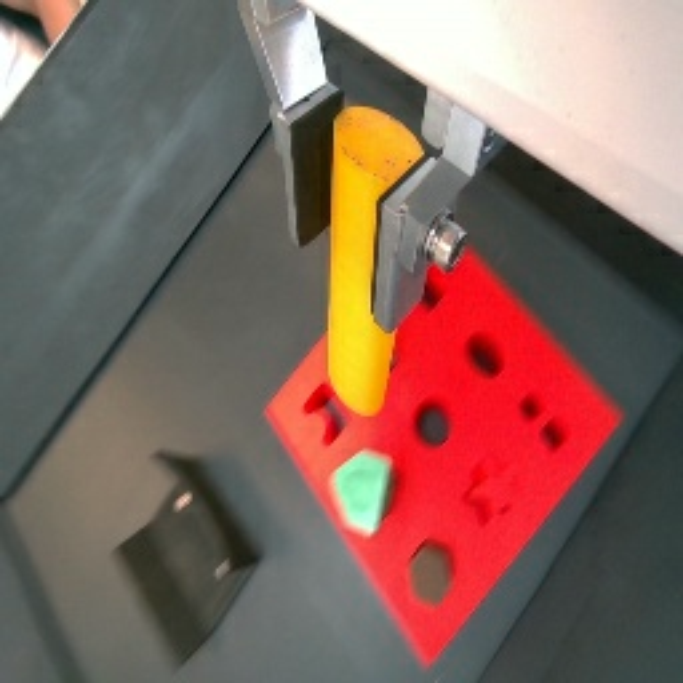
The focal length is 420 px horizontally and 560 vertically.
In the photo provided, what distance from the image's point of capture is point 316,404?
44.1 cm

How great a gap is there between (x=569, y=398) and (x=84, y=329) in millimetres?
551

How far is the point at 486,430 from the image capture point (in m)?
0.377

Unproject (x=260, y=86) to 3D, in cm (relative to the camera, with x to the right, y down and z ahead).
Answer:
(-9.7, -25.1, 54.3)

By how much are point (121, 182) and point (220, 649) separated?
0.423 meters

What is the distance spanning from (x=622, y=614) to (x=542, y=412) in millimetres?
129

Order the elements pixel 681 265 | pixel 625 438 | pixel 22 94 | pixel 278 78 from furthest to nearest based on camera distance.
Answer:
pixel 22 94, pixel 625 438, pixel 681 265, pixel 278 78

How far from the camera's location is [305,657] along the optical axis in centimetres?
41.8

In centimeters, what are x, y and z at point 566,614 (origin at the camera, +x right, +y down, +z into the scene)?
(19.9, 17.5, 35.2)

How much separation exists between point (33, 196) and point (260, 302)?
279 millimetres

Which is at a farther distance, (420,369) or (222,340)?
(222,340)

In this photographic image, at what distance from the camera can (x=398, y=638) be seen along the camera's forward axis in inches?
15.85

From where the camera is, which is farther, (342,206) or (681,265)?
(681,265)

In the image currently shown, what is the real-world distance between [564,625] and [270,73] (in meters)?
0.394

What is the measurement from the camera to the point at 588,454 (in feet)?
1.162

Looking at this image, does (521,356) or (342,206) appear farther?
(521,356)

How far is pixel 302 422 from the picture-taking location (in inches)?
16.40

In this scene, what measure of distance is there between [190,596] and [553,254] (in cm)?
48.0

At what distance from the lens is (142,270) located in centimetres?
53.4

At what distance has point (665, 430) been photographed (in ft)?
1.210

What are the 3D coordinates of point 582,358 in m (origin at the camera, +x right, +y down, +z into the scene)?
(0.250, 0.013, 0.415)

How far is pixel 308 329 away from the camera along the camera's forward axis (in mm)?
490

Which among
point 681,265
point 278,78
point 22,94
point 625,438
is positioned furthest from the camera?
point 22,94
